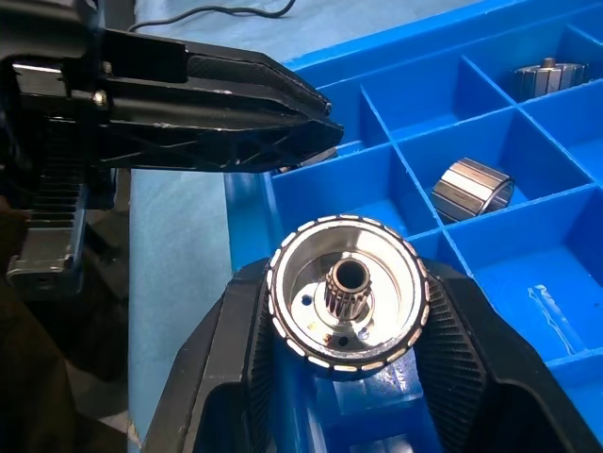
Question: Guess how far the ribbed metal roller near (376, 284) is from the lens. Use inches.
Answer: Depth: 3.3 in.

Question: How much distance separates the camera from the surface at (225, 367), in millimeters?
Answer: Somewhere near 62 mm.

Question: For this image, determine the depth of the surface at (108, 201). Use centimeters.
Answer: Approximately 12.1 cm.

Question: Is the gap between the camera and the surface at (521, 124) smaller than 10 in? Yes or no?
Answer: Yes

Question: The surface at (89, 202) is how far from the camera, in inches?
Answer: The depth is 4.5 in.

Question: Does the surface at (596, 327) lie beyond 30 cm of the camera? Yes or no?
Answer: No

